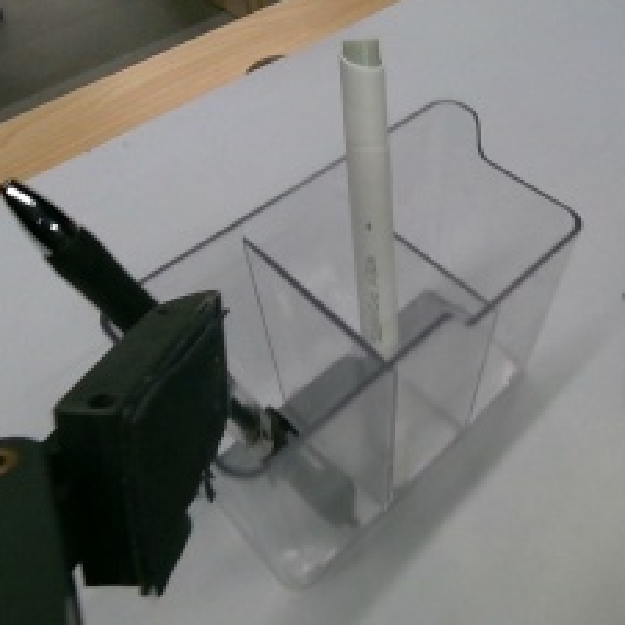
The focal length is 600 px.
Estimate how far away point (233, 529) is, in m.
0.211
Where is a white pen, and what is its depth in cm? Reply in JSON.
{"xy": [371, 211], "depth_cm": 17.6}
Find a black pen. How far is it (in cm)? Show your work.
Location: (78, 269)
Edges: (54, 270), (91, 233)
Apparent size = √((91 - 54)² + (270 - 233)²) = 52 px
Real size ≈ 1.1 cm
Distance = focal length · real size / apparent size = 600 · 1.1 / 52 = 12.7 cm
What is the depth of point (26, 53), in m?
1.577
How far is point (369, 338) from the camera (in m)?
0.196
